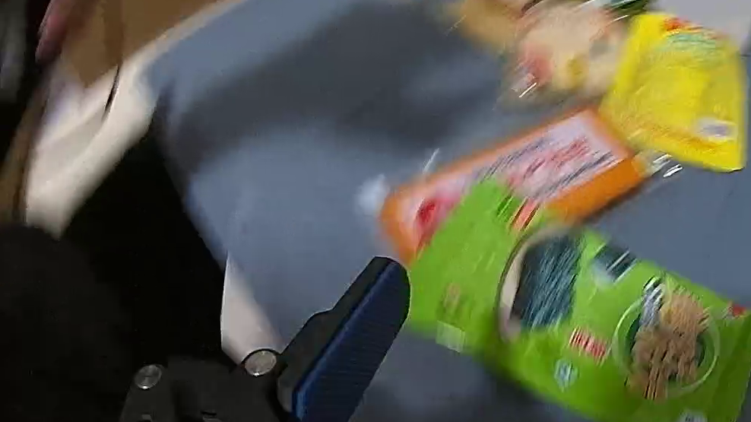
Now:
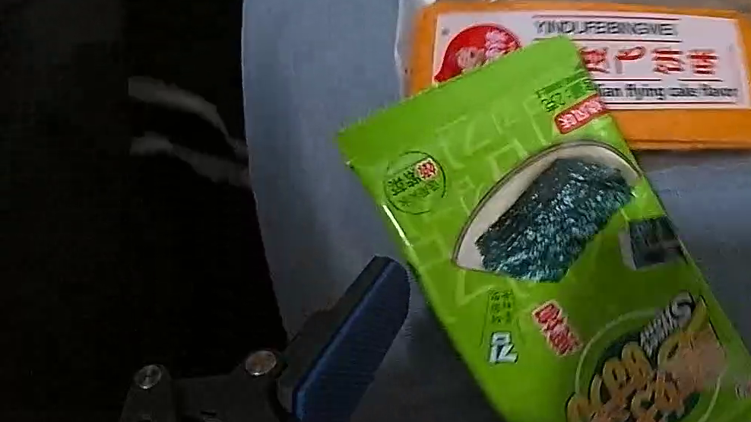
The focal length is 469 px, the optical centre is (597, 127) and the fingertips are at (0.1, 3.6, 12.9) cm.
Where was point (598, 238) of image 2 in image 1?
[580, 276]
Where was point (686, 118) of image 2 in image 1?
[589, 186]
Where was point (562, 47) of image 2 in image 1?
[490, 183]
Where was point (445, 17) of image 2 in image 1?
[405, 200]
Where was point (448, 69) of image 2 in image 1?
[428, 230]
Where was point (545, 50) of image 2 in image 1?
[481, 190]
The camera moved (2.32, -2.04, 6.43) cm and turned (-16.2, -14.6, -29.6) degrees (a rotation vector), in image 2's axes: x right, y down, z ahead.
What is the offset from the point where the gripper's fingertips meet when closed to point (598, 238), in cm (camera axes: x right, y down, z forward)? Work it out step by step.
Same point in image 1: (580, 276)
Lens distortion: small
Corrected for the turn = (580, 276) rotated by (16.2, 14.6, 29.6) degrees = (658, 148)
Shift in y = 148 - 238 = -90 px
Pixels from centre = 148 - 127 = 21 px
Depth = (focal length * move down - pixels from centre * move ahead) / shift = (469 * (-2.04) - 21 * 6.43) / (-90) = (-956.76 - 135.03) / (-90) = -1091.79 / (-90) = 12.1 cm
Right of the camera = (x - centre x) * depth / focal length = (598 - 597) * 12.1 / 469 = 0.0 cm
Down from the camera = (y - centre y) * depth / focal length = (238 - 127) * 12.1 / 469 = 2.9 cm
Offset = (right, down, depth) - fingertips = (0.0, 2.9, 12.1) - (0.1, 3.6, 12.9) = (-0.1, -0.7, -0.8) cm
Between the fingers? yes
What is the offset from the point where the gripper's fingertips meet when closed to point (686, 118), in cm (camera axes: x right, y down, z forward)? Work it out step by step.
Same point in image 1: (589, 186)
Lens distortion: small
Corrected for the turn = (589, 186) rotated by (16.2, 14.6, 29.6) degrees = (711, 77)
Shift in y = 77 - 118 = -41 px
Pixels from centre = 77 - 127 = -50 px
Depth = (focal length * move down - pixels from centre * move ahead) / shift = (469 * (-2.04) - (-50) * 6.43) / (-41) = (-956.76 - (-321.5)) / (-41) = -635.26 / (-41) = 15.5 cm
Right of the camera = (x - centre x) * depth / focal length = (686 - 597) * 15.5 / 469 = 2.9 cm
Down from the camera = (y - centre y) * depth / focal length = (118 - 127) * 15.5 / 469 = -0.3 cm
Offset = (right, down, depth) - fingertips = (2.9, -0.3, 15.5) - (0.1, 3.6, 12.9) = (2.8, -3.9, 2.6) cm
Between the fingers? no
